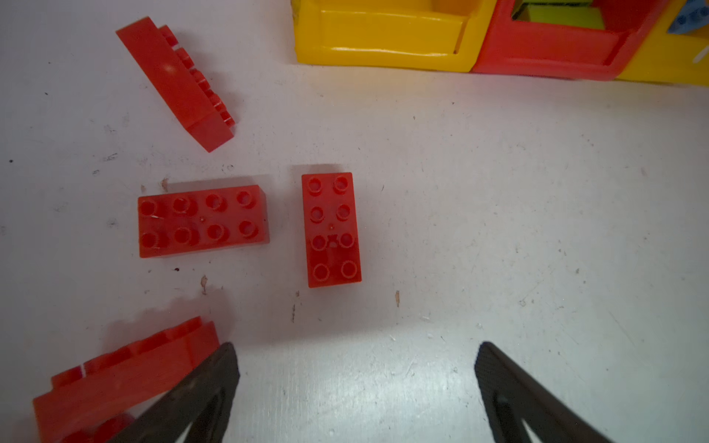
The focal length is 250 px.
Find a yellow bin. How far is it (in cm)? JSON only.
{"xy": [422, 34], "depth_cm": 15.6}
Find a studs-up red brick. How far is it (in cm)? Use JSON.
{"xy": [185, 222], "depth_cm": 14.0}
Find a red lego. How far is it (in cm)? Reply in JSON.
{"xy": [166, 63], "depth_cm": 13.6}
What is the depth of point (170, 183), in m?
0.157
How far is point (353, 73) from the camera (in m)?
0.188
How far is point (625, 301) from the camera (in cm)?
19.7
